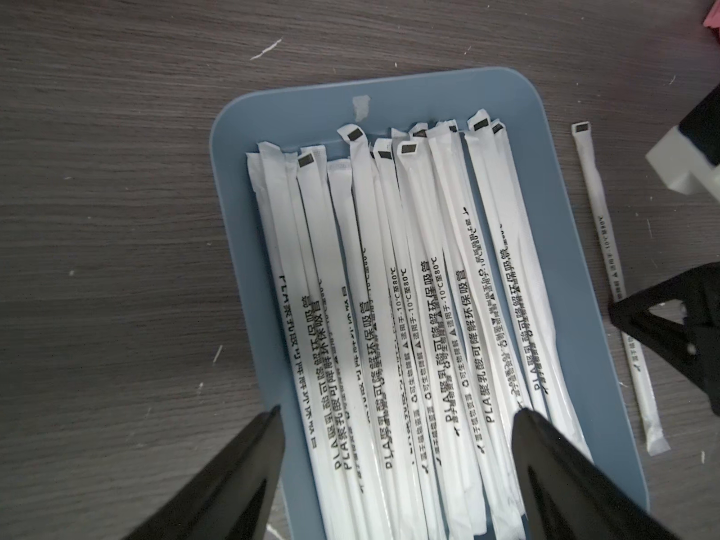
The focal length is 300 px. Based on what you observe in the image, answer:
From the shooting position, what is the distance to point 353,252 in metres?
0.181

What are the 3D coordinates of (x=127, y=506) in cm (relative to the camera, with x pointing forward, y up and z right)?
(16.6, -11.1, -11.5)

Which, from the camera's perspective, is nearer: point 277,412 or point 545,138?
point 277,412

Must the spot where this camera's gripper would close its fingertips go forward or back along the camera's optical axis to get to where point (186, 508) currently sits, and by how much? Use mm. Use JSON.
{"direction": "back", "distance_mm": 28}

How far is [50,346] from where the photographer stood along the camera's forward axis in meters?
0.167

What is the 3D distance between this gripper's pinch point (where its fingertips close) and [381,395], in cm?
8.3

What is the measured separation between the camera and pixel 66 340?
16.8 centimetres

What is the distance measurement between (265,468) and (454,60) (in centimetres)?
25.3

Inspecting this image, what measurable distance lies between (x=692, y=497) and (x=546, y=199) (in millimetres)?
251

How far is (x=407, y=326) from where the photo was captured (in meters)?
0.183

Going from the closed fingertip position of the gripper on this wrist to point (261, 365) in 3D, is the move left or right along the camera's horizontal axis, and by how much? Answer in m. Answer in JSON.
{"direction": "left", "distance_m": 0.056}

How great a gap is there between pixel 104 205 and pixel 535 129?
0.254 meters

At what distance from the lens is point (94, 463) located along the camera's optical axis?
0.166 m

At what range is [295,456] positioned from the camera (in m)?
0.166

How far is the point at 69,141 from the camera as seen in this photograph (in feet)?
0.577

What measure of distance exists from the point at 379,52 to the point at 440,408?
22.3 cm

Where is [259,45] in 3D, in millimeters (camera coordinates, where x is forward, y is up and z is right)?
(195, 133, -62)

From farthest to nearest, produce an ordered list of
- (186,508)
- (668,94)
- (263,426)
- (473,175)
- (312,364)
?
1. (668,94)
2. (473,175)
3. (312,364)
4. (263,426)
5. (186,508)

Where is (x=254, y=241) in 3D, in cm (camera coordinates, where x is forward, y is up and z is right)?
(16.9, 1.5, -5.6)

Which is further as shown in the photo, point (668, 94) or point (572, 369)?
point (668, 94)

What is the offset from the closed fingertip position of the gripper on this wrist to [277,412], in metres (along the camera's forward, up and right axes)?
(0.003, 0.006, -0.035)

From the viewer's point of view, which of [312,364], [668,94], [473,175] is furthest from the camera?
[668,94]

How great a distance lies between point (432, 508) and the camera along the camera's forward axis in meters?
0.170

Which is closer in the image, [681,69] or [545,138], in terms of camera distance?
[545,138]

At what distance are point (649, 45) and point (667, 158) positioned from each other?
0.194 meters

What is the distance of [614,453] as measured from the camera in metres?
0.172

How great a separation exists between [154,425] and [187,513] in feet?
0.419
